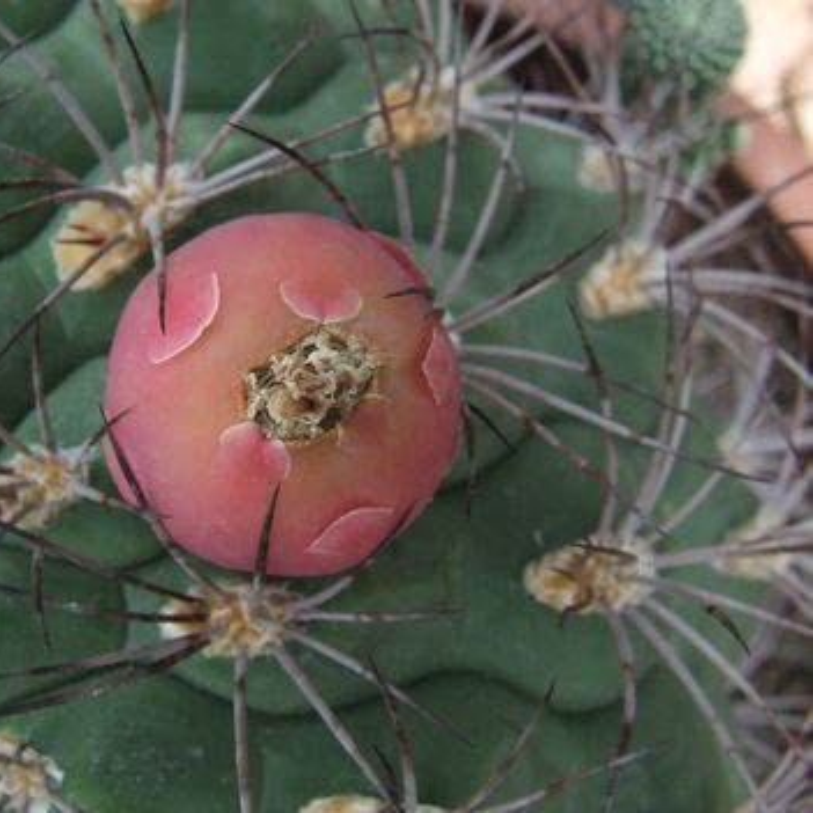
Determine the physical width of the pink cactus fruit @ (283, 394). Close to 2.2 cm.
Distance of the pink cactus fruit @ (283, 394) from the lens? 11.0 cm.
